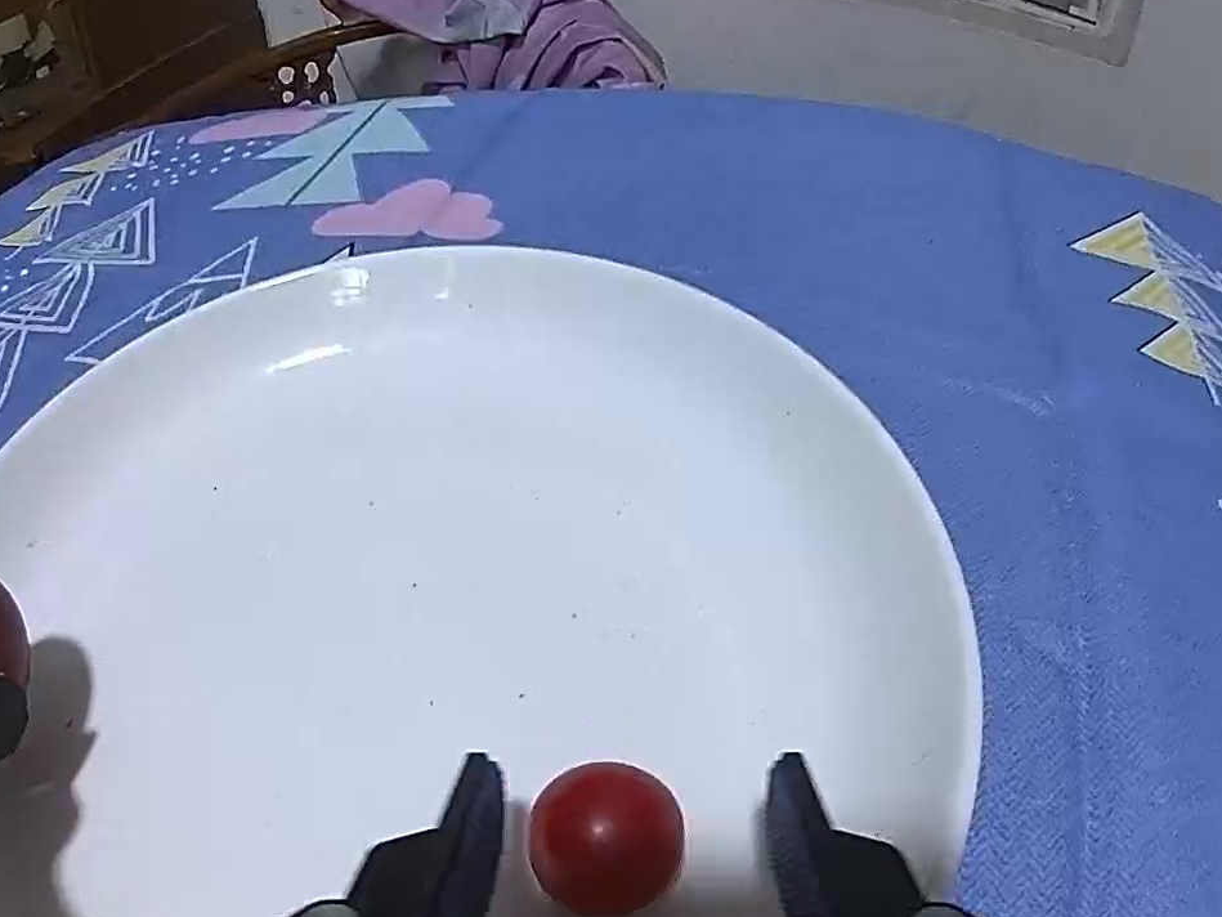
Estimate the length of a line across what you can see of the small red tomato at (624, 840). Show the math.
Actual size ≈ 2.7 cm
Endpoints: (527, 840), (684, 840)
Size in the image = 684 - 527 = 157 px
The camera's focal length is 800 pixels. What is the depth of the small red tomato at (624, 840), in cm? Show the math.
Depth = focal length × actual size / size in the image = 800 × 2.7 / 157 = 13.8 cm
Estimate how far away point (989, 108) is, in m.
0.97
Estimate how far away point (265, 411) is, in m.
0.22
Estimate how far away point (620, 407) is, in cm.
21.2
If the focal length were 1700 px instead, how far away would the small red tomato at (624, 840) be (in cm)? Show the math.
Depth = focal length × actual size / size in the image = 1700 × 2.7 / 157 = 29.2 cm
